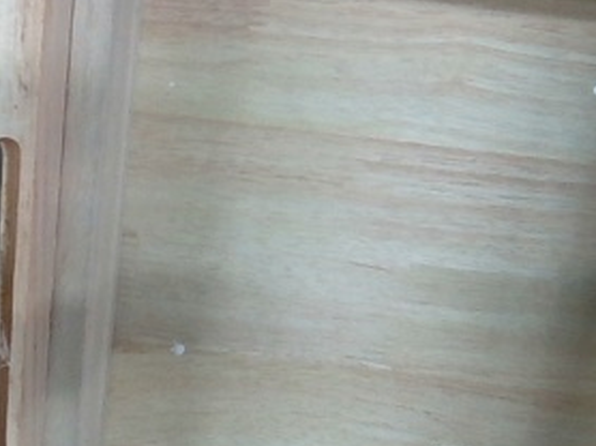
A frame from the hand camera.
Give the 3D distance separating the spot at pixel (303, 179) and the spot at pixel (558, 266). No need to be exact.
5 in

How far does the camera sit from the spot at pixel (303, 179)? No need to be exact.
14 in

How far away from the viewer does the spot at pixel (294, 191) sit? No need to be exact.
14 in

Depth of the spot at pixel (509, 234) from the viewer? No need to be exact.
14 in

